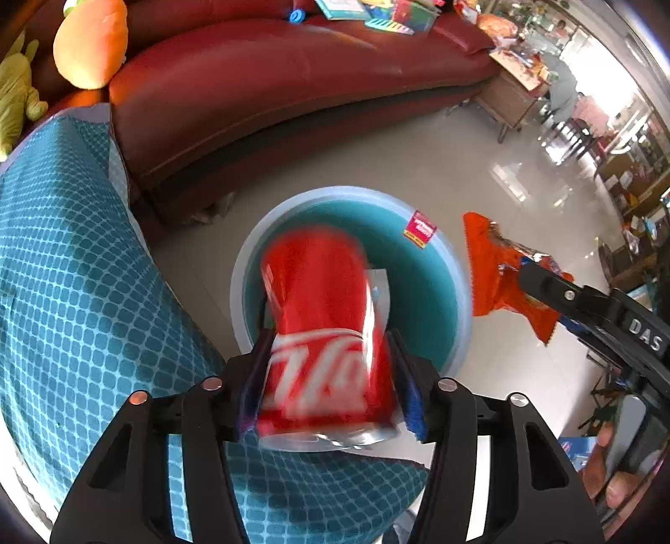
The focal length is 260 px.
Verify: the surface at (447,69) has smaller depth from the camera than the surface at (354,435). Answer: no
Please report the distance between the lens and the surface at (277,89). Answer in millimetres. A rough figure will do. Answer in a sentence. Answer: The surface at (277,89) sits 394 millimetres from the camera.
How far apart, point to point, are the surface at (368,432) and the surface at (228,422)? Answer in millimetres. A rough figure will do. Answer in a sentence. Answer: The distance separating the surface at (368,432) and the surface at (228,422) is roughly 50 millimetres.
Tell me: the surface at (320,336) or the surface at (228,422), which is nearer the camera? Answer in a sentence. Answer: Looking at the surface at (320,336) and the surface at (228,422), the camera sits closer to the surface at (228,422).
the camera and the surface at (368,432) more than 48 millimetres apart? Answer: yes
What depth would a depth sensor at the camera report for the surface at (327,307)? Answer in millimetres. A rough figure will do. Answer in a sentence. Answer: From where the picture was taken, the surface at (327,307) is about 100 millimetres away.
